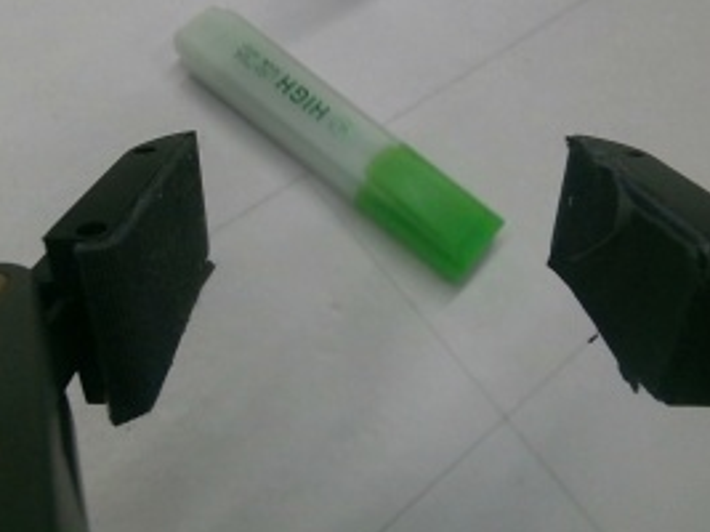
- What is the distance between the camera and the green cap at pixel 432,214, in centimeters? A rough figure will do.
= 17
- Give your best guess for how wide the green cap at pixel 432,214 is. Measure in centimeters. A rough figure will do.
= 2
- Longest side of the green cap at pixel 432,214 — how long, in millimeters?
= 41
